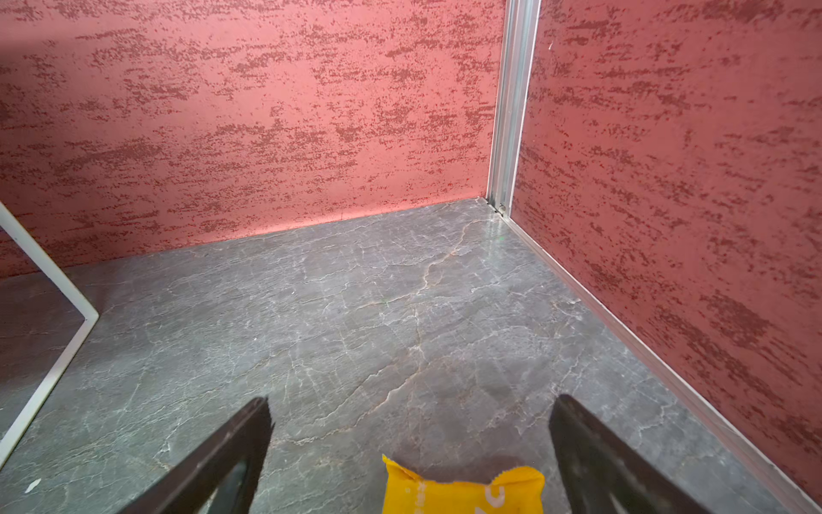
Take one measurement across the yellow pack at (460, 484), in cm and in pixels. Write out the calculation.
Actual size: about 8.6 cm
Opposite edges: (387, 484), (543, 485)
Size in the image = sqrt((543 - 387)^2 + (485 - 484)^2) = 156 px
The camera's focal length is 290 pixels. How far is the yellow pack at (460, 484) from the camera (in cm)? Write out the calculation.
Distance from the camera = focal length * actual size / size in the image = 290 * 8.6 / 156 = 16.0 cm
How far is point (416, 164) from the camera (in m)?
0.47
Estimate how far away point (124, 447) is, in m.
0.21
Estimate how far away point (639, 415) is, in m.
0.20
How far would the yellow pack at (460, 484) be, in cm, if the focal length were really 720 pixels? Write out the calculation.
Distance from the camera = focal length * actual size / size in the image = 720 * 8.6 / 156 = 39.7 cm
